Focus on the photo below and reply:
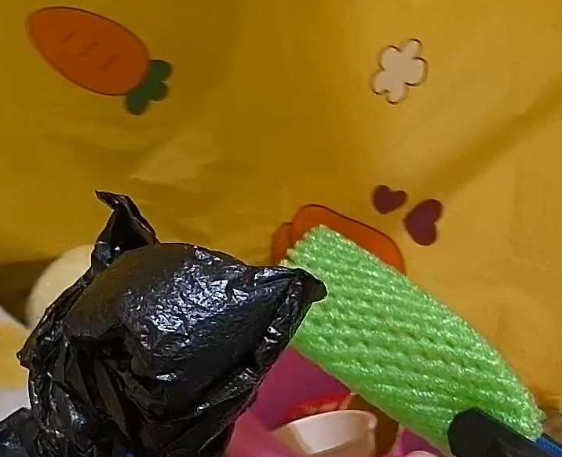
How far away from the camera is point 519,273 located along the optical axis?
1.470 ft

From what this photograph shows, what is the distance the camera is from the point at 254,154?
21.91 inches

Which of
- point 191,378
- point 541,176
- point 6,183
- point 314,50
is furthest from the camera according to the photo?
point 314,50

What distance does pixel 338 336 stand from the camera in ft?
0.557

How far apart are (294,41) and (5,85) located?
30.4 cm

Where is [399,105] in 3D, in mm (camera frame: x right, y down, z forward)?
(120, -121, 451)

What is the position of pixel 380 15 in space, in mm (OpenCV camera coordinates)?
(114, -222, 459)

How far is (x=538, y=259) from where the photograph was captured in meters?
0.434

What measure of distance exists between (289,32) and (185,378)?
0.493 metres

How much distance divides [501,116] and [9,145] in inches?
18.08

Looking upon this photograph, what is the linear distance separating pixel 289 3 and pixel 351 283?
423 millimetres

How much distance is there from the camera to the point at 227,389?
90 millimetres

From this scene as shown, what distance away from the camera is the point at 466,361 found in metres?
0.161

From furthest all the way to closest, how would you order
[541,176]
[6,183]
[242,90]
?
1. [242,90]
2. [541,176]
3. [6,183]

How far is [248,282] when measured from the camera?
95mm

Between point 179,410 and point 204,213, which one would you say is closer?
point 179,410

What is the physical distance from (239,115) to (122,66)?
15.0cm

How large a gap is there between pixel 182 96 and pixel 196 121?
37mm

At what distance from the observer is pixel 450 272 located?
1.599 feet

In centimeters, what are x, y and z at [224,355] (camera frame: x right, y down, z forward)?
(-1.0, 2.4, 8.8)

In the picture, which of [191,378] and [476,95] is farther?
[476,95]

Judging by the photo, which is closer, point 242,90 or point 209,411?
point 209,411

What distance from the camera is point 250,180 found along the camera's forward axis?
1.854 feet
